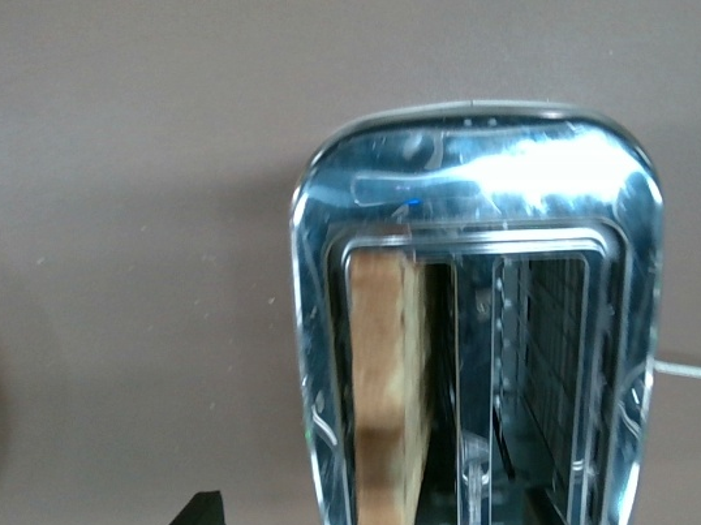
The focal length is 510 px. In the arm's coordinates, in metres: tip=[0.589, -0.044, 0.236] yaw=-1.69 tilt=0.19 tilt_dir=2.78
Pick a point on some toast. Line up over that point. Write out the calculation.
Toast: at (385, 417)
Spot straight below the gripper: (378, 466)
Offset right in the image ≈ 0.003 m
Offset up in the image ≈ 0.018 m
Image right, in the arm's axes = (cos(yaw), sin(yaw)) = (cos(-1.69), sin(-1.69)) = (-0.119, -0.993)
Image up, in the arm's axes = (-sin(yaw), cos(yaw)) = (0.993, -0.119)
Move = offset right * image right + offset up * image up = 0.003 * (-0.119, -0.993) + 0.018 * (0.993, -0.119) = (0.018, -0.005) m
Target = tip + move = (0.589, -0.044) + (0.018, -0.005) = (0.607, -0.049) m
Distance to move = sqrt(0.018^2 + (-0.005)^2) = 0.019 m
Lined up before moving (within 0.02 m)? 0.019 < 0.02, so yes
